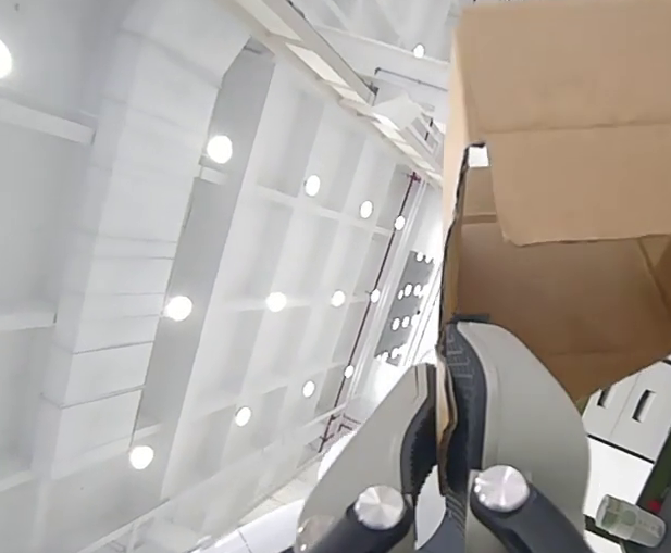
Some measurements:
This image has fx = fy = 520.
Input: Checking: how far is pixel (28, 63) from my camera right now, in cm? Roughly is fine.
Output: It's about 361 cm away.
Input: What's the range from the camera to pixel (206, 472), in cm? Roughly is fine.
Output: It's about 566 cm away.
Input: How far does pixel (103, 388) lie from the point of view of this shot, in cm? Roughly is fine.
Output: 447 cm or so.
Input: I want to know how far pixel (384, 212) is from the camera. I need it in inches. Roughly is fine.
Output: 283 in or so.
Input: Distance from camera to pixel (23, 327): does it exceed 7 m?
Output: No.
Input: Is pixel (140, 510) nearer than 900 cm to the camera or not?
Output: Yes.
